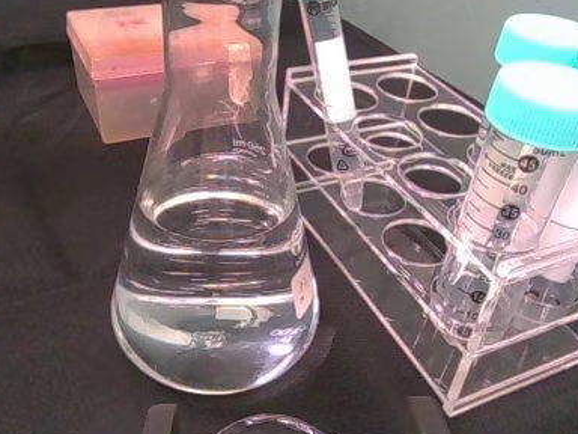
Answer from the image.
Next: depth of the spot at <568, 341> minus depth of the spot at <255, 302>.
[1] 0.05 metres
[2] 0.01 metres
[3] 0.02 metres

1

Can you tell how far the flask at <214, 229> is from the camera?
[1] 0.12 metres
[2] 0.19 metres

2

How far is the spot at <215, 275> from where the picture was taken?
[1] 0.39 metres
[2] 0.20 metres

2

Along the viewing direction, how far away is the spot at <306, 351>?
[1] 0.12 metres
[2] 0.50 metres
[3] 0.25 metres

3

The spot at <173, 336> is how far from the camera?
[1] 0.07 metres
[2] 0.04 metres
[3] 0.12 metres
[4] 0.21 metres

4

